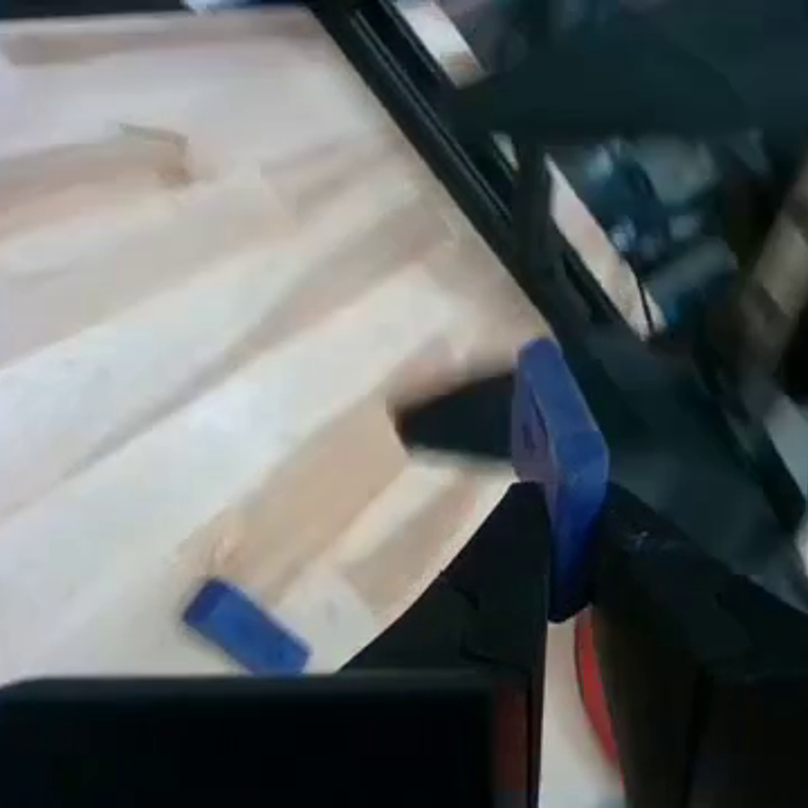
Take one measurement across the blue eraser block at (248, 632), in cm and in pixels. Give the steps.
Physical size ≈ 2.0 cm
Edge pixels: (230, 657), (263, 612)
Size in the image = √((263 − 230)² + (657 − 612)²) = 56 px
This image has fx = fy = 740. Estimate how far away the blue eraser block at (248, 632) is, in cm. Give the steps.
Depth = focal length × physical size ÷ size in the image = 740 × 2.0 ÷ 56 = 26.4 cm
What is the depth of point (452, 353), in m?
0.451
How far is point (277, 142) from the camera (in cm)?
42.0
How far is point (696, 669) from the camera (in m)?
0.063
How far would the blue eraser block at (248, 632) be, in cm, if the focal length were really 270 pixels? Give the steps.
Depth = focal length × physical size ÷ size in the image = 270 × 2.0 ÷ 56 = 9.6 cm
